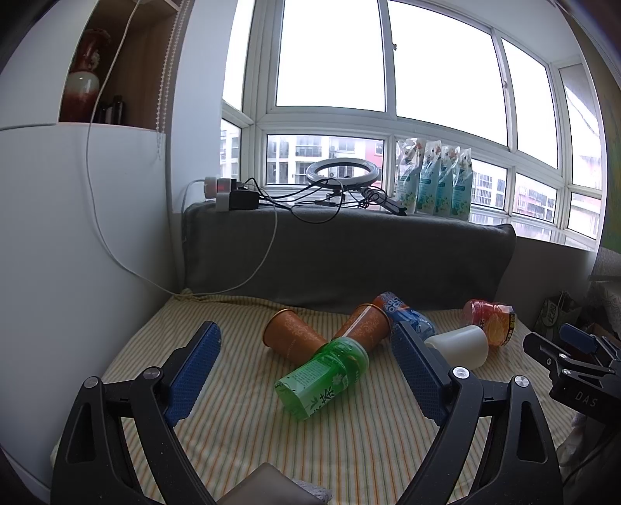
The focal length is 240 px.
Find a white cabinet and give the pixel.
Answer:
(78, 253)

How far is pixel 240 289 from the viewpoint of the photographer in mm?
532

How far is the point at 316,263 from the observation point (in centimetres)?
50.7

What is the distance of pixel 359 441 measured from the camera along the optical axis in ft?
0.69

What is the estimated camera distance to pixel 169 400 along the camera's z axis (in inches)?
2.35

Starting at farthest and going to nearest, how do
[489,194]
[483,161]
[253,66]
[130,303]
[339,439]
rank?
[489,194] → [483,161] → [253,66] → [130,303] → [339,439]

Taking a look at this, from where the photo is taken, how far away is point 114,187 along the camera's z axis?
320mm

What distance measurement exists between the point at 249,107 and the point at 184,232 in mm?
906

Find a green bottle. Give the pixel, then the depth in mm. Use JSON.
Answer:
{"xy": [322, 375], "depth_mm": 252}

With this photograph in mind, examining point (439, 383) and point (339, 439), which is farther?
point (339, 439)

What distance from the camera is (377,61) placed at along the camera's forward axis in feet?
3.12

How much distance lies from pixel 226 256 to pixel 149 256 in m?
0.18

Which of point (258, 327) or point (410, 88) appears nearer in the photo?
point (258, 327)

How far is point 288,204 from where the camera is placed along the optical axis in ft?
1.71

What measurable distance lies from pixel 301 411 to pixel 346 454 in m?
0.07

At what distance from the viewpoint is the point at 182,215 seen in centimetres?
50.6

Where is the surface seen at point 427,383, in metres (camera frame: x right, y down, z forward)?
(0.044, 0.045, 0.070)

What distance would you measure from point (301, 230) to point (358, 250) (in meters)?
0.13

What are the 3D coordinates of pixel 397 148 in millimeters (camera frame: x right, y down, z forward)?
(491, -587, 1125)
